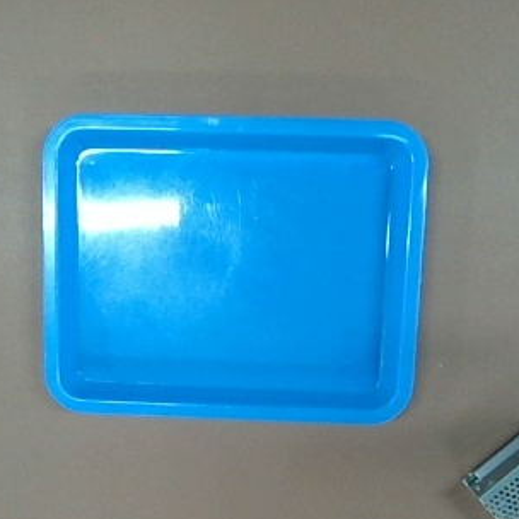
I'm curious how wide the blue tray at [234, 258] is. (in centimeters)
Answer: 33.4 cm.
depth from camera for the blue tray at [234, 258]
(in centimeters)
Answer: 60.7 cm.
